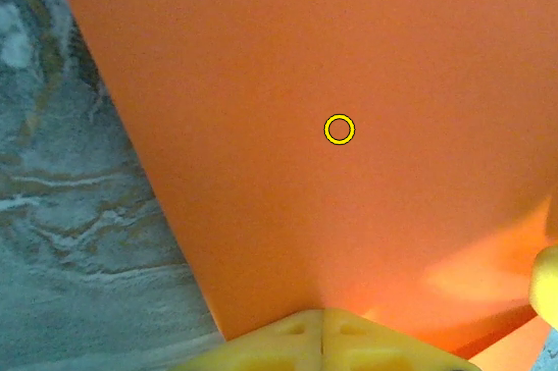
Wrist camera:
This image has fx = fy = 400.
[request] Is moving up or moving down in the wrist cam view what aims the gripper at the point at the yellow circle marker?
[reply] Up
